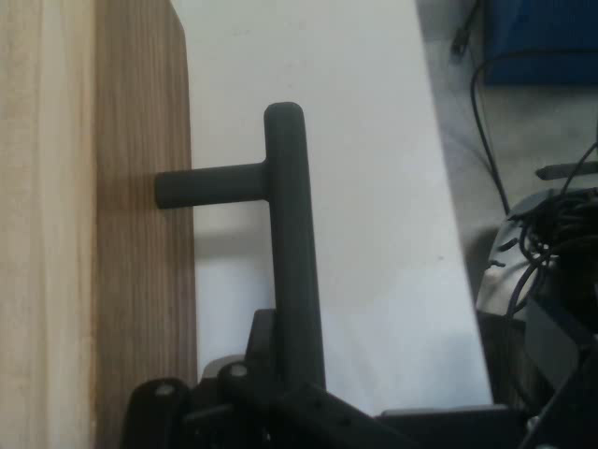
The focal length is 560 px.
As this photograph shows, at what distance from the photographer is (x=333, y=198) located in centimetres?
27.3

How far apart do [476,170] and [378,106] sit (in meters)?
0.673

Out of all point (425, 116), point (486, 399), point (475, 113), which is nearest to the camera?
point (486, 399)

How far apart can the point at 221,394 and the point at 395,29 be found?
22.8cm

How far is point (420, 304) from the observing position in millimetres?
258

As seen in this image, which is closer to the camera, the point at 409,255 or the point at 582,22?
the point at 409,255

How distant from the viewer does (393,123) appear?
0.281 metres

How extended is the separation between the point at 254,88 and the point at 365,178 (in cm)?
7.5

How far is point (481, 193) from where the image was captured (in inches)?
35.39

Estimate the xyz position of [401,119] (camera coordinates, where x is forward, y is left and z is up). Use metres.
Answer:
(0.281, -0.050, 0.052)

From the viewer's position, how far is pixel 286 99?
0.288 meters

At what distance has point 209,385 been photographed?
0.435 feet

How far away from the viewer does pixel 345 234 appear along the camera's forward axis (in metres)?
0.268

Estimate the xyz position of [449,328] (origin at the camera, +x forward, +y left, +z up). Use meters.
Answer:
(0.254, -0.067, -0.047)

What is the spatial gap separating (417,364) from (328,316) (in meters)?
0.044

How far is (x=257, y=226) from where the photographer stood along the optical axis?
10.73 inches

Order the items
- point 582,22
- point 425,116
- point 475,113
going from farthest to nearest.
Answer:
1. point 475,113
2. point 582,22
3. point 425,116

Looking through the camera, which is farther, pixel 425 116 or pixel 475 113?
pixel 475 113

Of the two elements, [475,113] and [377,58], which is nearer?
[377,58]

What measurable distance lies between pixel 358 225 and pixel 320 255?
0.075ft

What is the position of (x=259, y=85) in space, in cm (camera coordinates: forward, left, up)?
(29.1, 2.1, 7.1)

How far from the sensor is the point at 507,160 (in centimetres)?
91.0

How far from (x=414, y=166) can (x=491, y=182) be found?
67.9 cm
